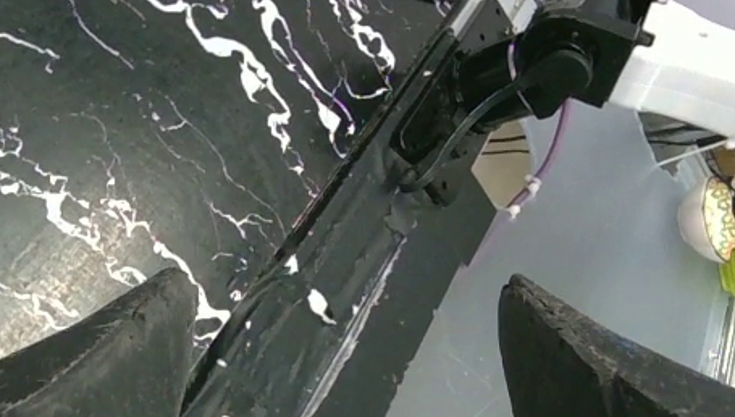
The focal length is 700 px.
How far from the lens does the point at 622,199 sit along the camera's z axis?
730 mm

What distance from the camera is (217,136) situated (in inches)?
15.51

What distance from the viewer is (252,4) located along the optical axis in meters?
0.426

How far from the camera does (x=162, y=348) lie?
0.406ft

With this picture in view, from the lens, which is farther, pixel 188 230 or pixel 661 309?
pixel 661 309

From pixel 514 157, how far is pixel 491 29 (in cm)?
11.0

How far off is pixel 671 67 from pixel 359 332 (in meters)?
0.256

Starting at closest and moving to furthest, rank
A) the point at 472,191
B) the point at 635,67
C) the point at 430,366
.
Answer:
1. the point at 635,67
2. the point at 430,366
3. the point at 472,191

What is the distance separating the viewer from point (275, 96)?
0.428 m

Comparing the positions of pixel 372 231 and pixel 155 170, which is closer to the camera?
pixel 155 170

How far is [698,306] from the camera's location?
2.710 feet

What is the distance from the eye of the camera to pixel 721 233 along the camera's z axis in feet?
2.644

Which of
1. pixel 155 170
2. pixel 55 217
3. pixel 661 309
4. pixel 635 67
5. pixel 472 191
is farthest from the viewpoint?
pixel 661 309

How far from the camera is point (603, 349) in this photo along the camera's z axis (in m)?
0.099

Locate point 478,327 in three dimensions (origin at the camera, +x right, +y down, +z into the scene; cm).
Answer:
(8.4, 9.0, 53.2)

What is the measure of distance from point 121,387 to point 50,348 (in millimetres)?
12

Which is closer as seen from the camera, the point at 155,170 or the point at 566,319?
the point at 566,319

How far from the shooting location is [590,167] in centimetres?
69.2

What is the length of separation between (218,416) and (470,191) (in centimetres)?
27.1

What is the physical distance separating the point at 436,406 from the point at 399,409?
1.45 inches

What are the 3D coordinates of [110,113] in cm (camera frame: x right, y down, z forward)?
(-13.1, -4.8, 35.2)

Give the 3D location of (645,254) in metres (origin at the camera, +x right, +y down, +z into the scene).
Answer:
(0.295, 0.049, 0.747)
